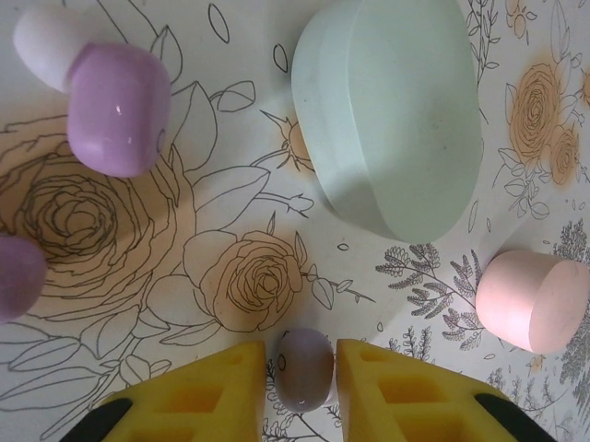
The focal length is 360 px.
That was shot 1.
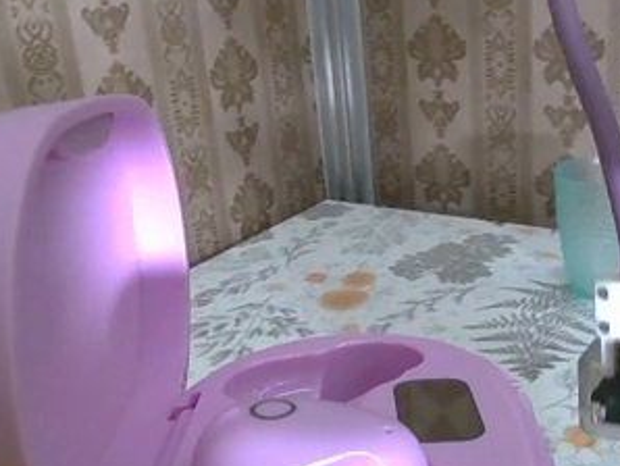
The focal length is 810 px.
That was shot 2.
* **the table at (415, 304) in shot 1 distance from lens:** 131mm
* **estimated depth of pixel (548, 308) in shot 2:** 606mm
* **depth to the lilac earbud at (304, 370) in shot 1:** 90mm
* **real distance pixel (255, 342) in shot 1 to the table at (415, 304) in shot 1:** 68mm
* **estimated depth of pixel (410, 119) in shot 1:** 72mm
